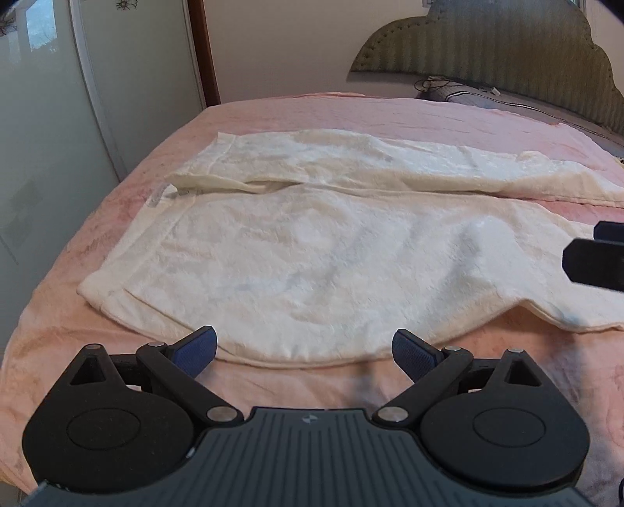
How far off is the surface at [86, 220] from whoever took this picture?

Somewhere near 0.330 meters.

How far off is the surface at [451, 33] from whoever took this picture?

Somewhere near 0.976 meters.

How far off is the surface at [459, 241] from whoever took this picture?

Somewhere near 0.258 meters.

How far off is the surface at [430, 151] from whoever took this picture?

Somewhere near 0.387 meters.

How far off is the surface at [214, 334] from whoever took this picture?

Somewhere near 0.144 meters.

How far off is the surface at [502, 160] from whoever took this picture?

Somewhere near 0.386 meters.

